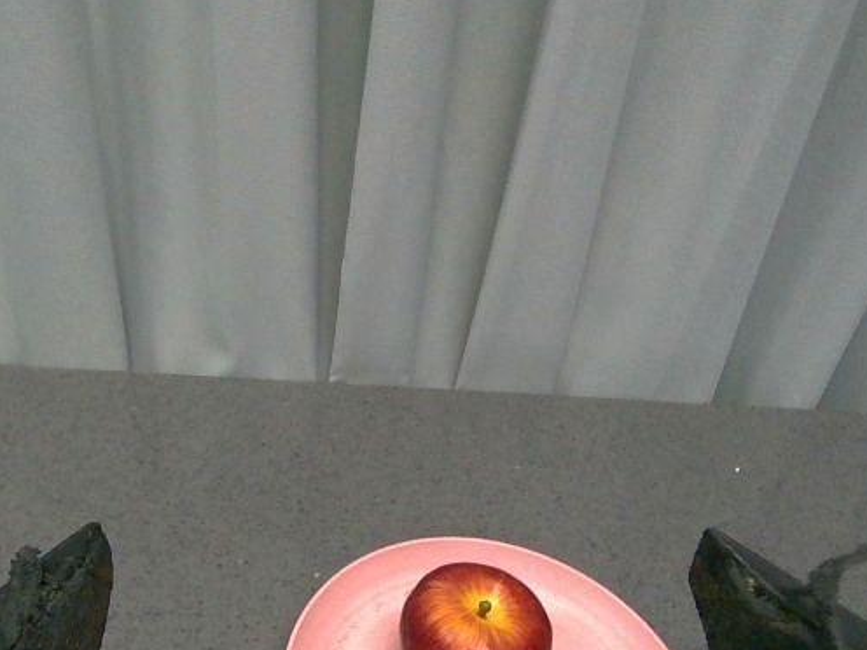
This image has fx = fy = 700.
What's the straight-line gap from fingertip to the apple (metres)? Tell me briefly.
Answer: Close to 0.276 meters.
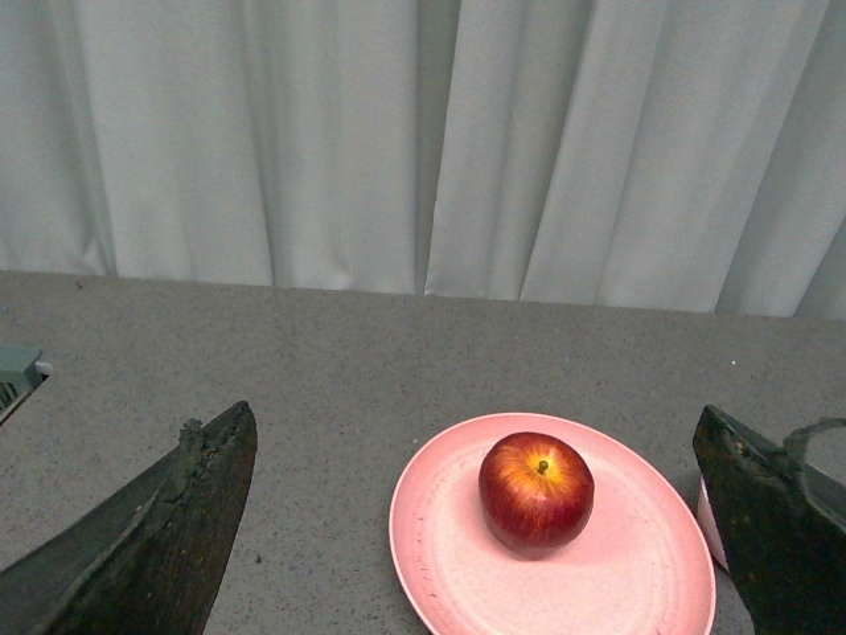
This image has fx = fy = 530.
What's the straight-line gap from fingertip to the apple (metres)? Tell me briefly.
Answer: Close to 0.274 meters.
